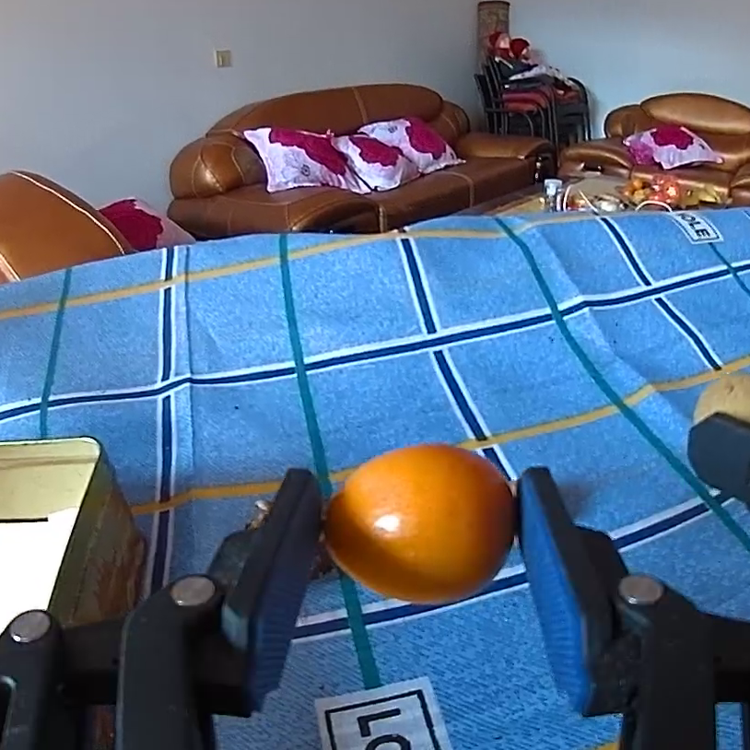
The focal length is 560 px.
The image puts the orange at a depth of 10 centimetres.
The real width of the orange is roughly 4 centimetres.
